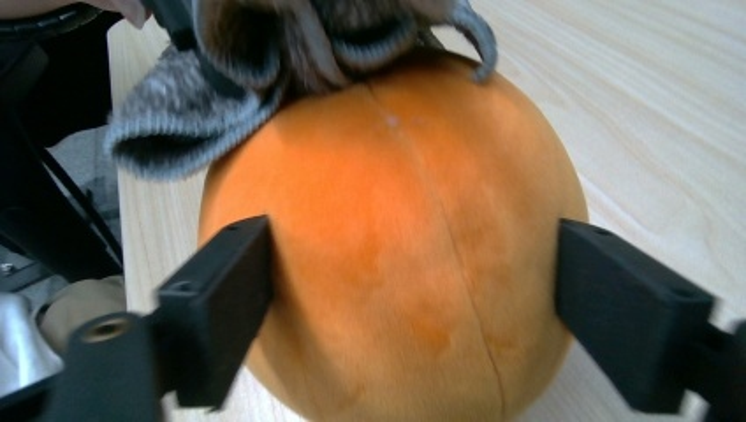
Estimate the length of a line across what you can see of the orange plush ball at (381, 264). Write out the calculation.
True span ≈ 8.2 cm
Endpoints: (271, 306), (581, 191)
Span in pixels = √((581 − 271)² + (306 − 191)²) = 331 px
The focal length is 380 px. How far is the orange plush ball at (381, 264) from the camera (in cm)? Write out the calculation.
Depth = focal length × true span / span in pixels = 380 × 8.2 / 331 = 9.4 cm
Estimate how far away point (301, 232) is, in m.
0.089
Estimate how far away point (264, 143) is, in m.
0.106
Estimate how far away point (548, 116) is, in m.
0.215
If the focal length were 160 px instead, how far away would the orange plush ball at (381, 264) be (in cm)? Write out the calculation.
Depth = focal length × true span / span in pixels = 160 × 8.2 / 331 = 4.0 cm
